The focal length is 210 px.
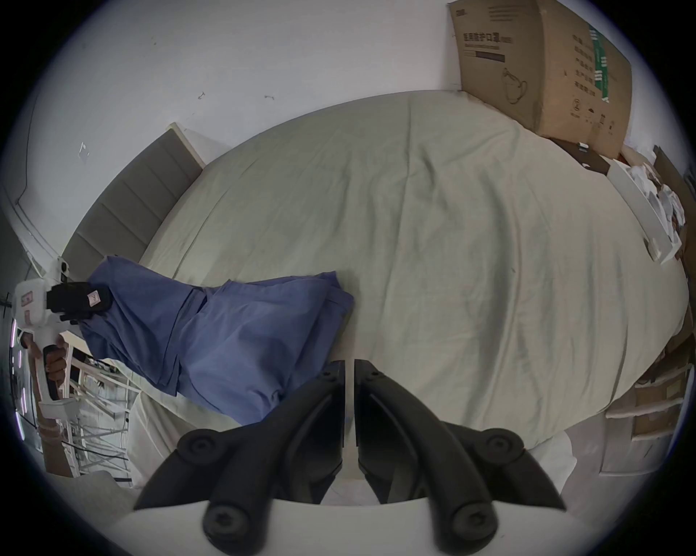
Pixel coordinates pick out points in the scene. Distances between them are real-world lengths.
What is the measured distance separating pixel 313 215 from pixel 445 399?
29.4cm

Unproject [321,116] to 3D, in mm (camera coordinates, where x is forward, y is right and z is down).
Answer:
(662, -106, -656)

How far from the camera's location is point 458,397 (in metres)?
0.141

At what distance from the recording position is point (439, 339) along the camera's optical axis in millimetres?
171

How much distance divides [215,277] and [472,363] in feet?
1.258

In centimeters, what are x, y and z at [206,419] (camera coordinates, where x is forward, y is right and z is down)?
(18.7, -18.6, 18.6)

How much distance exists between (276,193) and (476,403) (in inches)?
18.12

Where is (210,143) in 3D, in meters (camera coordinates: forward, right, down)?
(0.864, -0.813, -0.794)

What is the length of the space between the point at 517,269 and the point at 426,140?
13.10 inches

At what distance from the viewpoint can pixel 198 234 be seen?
42.2 centimetres

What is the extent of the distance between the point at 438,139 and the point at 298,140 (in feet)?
1.392

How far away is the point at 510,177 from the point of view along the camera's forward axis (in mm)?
244

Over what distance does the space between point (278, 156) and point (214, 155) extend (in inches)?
33.27

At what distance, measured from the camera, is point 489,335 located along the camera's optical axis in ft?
0.517

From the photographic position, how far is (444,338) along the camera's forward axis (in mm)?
170

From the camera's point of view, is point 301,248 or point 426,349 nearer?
point 426,349

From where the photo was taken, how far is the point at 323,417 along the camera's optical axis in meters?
0.067

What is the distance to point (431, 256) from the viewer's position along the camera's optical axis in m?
0.216

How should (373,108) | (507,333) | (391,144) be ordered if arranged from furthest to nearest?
(373,108), (391,144), (507,333)

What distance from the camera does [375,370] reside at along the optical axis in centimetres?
9.4

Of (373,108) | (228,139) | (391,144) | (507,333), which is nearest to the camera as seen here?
(507,333)

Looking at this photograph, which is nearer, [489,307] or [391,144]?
[489,307]

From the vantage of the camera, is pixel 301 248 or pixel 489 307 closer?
pixel 489 307
